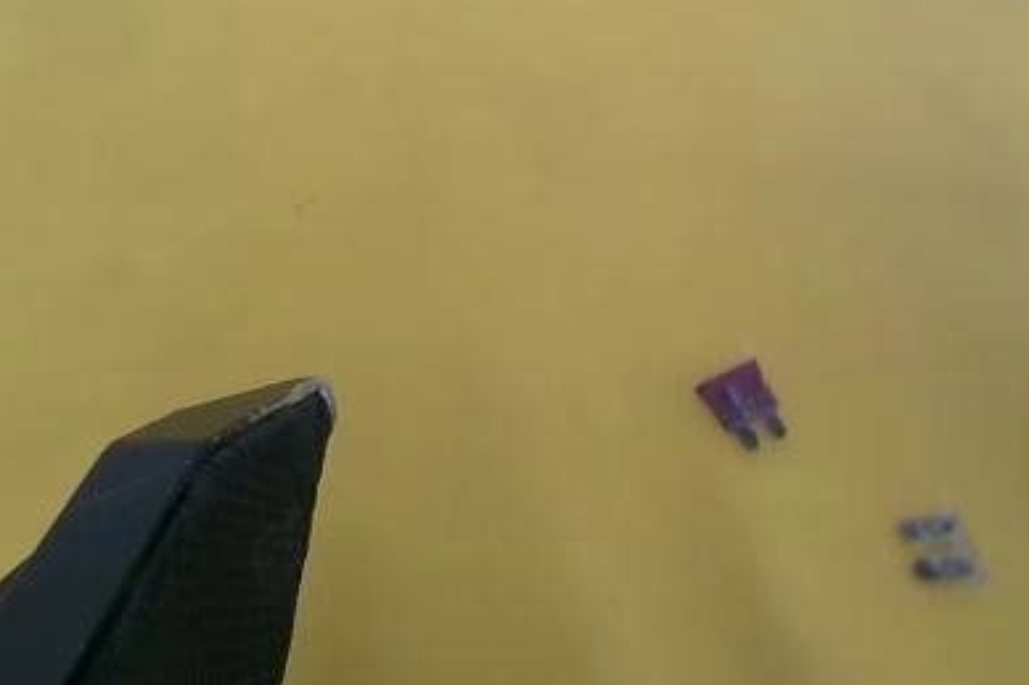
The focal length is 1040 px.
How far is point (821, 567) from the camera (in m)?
0.217
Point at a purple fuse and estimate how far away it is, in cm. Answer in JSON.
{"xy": [736, 395], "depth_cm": 23.4}
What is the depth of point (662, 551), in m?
0.203
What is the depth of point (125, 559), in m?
0.064
